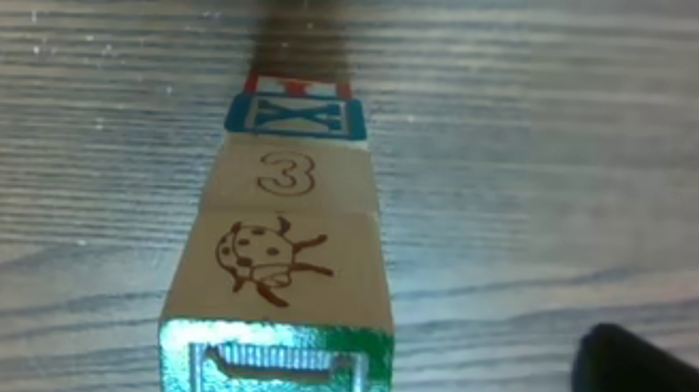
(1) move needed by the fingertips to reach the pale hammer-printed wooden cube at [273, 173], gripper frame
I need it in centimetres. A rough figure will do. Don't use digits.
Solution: right zero centimetres, then up zero centimetres, then forward four centimetres
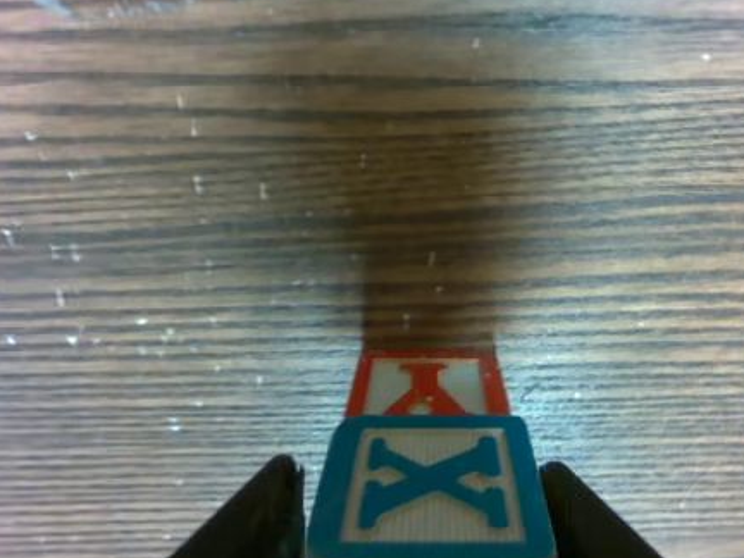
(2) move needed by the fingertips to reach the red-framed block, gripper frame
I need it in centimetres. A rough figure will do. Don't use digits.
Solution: left zero centimetres, then up one centimetre, then forward two centimetres
